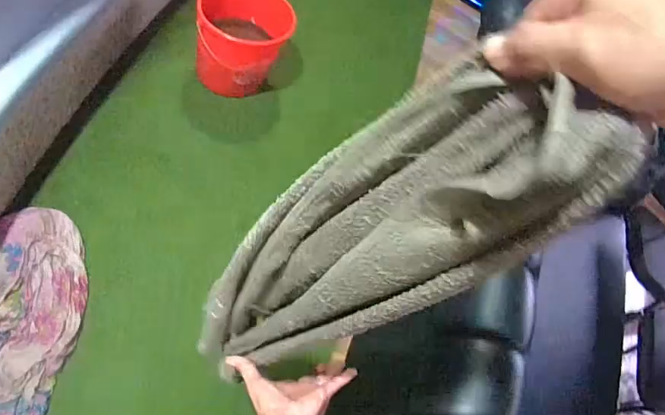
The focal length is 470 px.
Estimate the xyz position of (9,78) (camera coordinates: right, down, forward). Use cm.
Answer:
(-79.6, -35.9, 95.5)

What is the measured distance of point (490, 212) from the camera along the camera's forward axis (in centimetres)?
24.6

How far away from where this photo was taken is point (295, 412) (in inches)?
21.55

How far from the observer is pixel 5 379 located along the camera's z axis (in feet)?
3.211

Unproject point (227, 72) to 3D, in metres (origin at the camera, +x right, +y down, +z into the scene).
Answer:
(-0.350, -0.476, 1.566)

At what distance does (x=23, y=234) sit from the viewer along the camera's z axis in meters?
1.194

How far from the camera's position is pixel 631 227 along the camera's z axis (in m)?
1.815

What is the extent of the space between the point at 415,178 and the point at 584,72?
0.139 metres

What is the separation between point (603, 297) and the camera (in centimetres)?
140.4

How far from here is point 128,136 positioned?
1.509 metres

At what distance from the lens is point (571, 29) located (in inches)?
7.08

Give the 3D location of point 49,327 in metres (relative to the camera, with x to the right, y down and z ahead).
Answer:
(-0.786, 0.331, 1.112)

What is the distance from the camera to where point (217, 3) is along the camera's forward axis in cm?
145.9
